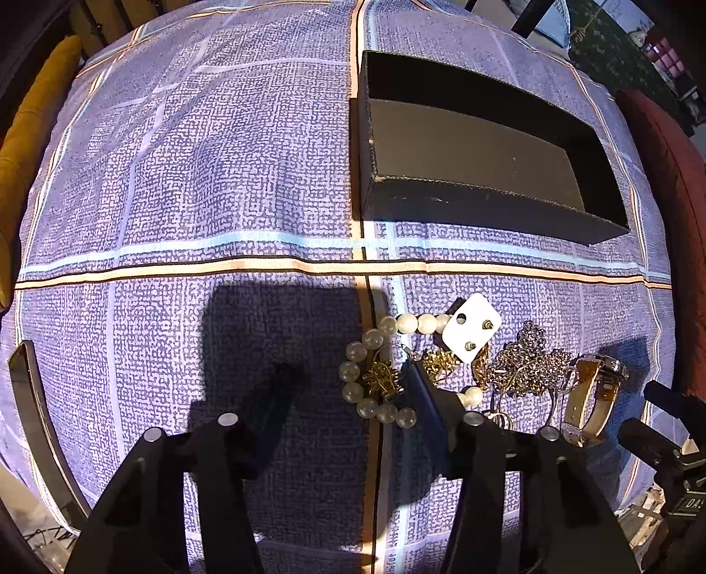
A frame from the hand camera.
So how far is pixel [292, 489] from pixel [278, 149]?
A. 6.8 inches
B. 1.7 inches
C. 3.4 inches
A
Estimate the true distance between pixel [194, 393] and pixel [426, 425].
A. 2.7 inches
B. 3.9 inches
B
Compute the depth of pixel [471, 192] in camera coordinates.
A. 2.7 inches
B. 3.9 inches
B
